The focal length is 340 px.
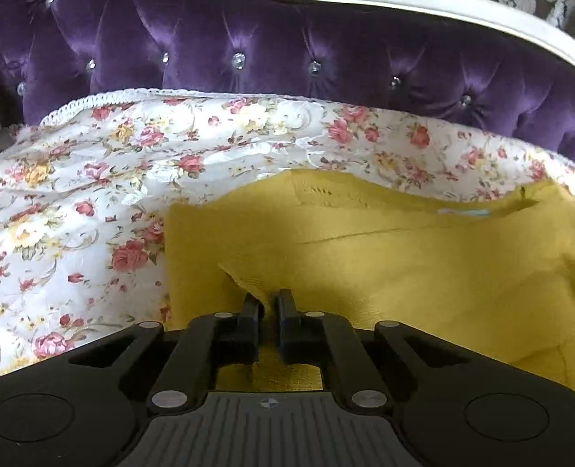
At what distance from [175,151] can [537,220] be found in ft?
1.055

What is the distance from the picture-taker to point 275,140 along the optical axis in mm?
285

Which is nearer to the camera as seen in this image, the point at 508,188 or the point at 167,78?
the point at 508,188

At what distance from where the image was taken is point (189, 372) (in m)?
0.069

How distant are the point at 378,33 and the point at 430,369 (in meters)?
0.368

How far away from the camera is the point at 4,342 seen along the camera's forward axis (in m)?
0.127

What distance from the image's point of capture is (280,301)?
0.126 meters

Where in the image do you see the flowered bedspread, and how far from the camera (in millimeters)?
(45, 209), 193 millimeters

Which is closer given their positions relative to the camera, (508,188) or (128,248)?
(128,248)

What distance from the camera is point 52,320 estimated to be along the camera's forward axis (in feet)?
0.473

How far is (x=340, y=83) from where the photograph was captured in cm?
35.9

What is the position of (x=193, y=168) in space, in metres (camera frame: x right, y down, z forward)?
(-0.073, -0.051, 0.255)

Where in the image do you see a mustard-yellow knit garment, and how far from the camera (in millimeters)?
(432, 264), 183 millimeters

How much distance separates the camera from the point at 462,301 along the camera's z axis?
0.170 metres

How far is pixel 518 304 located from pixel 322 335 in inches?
6.15

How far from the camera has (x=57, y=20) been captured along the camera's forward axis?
0.902 ft

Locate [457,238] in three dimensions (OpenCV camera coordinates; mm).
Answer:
(111, 4, 202)

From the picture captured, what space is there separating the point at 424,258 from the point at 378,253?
30 millimetres

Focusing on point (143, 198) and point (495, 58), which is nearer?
point (143, 198)
